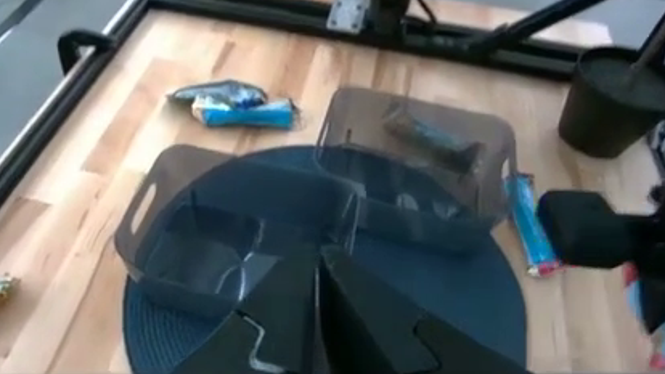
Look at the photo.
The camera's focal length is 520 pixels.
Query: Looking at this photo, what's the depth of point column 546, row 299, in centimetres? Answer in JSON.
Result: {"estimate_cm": 53.8}
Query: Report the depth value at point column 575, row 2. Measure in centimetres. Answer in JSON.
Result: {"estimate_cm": 69.4}
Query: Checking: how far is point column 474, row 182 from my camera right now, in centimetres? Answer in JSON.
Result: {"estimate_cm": 62.4}
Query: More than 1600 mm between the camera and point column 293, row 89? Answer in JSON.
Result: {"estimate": false}
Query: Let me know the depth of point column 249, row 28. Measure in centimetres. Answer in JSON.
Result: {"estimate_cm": 77.3}
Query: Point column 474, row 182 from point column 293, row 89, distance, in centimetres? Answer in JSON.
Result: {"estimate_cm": 26.0}
